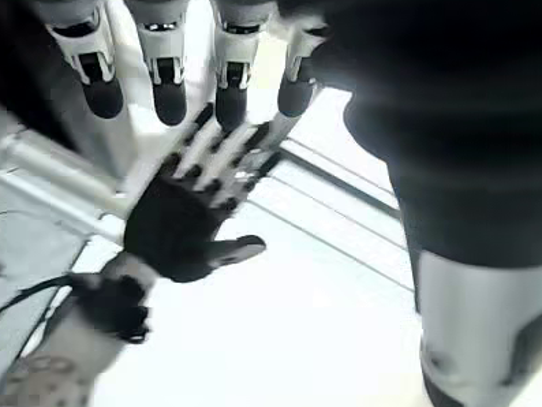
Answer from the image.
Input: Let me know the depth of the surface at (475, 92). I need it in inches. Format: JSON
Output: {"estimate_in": 2.3}
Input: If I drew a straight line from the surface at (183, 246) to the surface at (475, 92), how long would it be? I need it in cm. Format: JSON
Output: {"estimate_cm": 29.7}
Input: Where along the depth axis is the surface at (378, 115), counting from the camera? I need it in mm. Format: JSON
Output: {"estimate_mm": 73}
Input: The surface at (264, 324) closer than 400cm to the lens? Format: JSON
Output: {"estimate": true}
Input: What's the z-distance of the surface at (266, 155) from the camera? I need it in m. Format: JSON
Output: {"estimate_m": 0.345}
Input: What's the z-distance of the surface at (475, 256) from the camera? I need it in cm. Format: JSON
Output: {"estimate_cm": 8.0}
